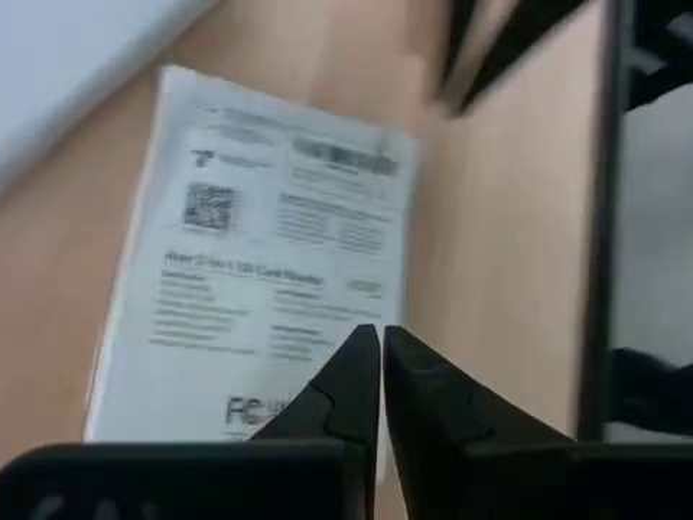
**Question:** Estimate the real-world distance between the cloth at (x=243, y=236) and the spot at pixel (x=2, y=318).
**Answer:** I don't see any cloth in this image.

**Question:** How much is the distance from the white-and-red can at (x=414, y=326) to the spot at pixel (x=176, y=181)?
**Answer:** The camera can't see the white-and-red can from here.

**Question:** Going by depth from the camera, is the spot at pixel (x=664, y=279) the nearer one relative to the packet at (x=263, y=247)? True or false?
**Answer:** false

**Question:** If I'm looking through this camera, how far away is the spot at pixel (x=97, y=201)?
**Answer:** 13.8cm

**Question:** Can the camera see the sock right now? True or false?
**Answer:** false

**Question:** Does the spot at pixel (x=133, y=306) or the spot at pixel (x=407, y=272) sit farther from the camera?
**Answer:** the spot at pixel (x=407, y=272)

